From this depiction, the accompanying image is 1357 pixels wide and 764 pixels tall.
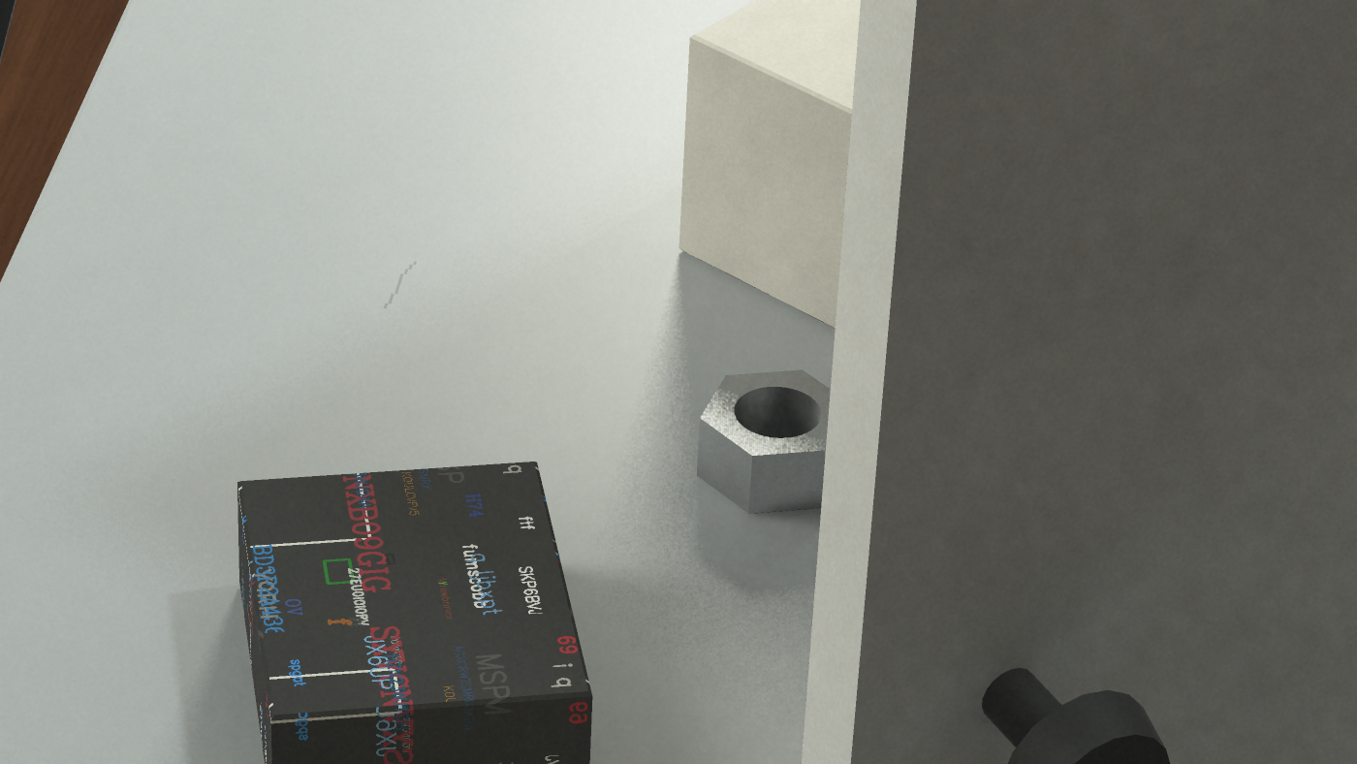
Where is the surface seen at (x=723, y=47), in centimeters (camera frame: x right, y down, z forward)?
(1.1, -8.1, 104.0)

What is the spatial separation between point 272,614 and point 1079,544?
0.927 ft

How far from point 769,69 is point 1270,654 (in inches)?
13.92

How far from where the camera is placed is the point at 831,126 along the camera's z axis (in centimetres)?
102.5

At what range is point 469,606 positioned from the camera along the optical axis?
2.997ft

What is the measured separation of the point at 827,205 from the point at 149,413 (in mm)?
171

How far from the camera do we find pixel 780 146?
104.0 centimetres

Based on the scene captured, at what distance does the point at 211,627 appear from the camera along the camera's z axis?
0.951 metres

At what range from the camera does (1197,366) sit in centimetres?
66.1

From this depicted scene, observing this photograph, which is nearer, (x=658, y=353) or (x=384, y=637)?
(x=384, y=637)

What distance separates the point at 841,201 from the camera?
103.4 centimetres

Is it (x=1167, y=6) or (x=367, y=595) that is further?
(x=367, y=595)

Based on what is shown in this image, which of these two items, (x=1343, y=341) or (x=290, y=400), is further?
(x=290, y=400)

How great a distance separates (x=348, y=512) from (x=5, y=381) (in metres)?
0.126

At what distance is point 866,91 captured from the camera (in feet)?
2.001

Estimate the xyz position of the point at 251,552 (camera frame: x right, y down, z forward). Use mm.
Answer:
(-92, 37, 925)

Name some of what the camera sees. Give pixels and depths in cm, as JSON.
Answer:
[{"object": "nut", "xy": [766, 440], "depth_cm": 98.8}]

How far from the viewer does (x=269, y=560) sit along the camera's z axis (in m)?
0.923
